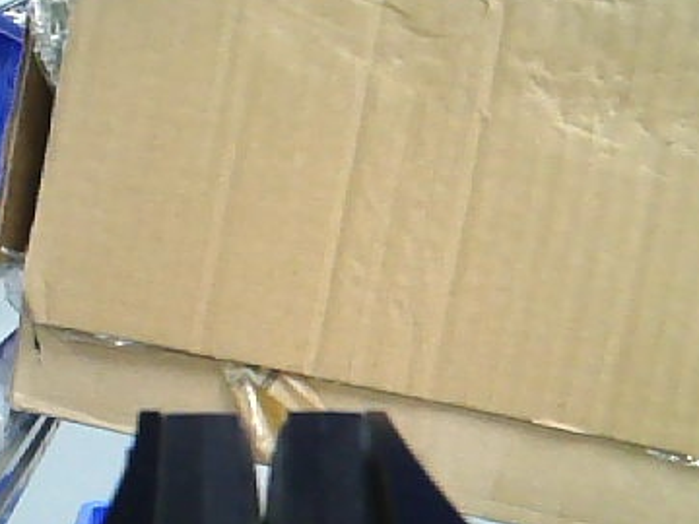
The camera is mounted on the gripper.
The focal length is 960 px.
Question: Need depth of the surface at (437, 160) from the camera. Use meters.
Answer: about 0.34 meters

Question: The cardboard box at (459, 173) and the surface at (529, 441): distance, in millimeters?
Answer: about 97 millimeters

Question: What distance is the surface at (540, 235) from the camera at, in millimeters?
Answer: about 338 millimeters

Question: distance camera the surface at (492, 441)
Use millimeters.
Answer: about 346 millimeters

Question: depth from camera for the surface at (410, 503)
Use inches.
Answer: about 4 inches

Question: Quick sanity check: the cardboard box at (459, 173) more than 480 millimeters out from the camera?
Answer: no

